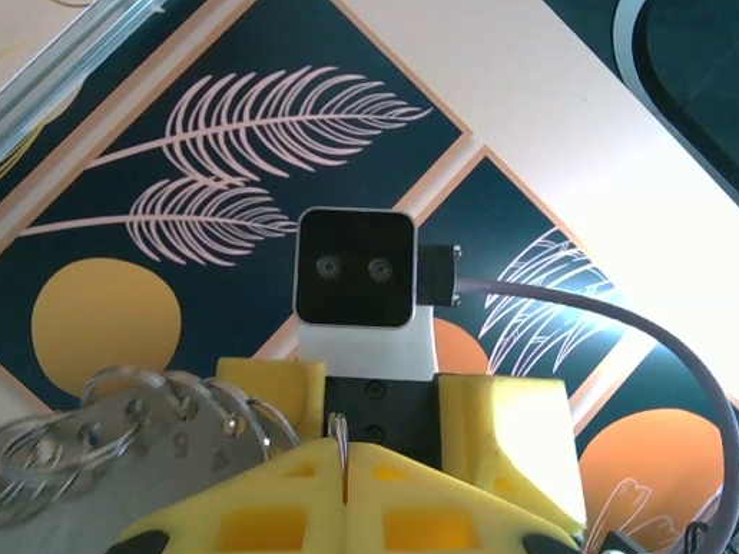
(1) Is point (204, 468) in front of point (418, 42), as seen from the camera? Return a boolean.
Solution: True
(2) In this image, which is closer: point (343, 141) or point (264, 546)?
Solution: point (264, 546)
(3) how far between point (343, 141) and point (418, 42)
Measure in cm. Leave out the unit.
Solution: 17
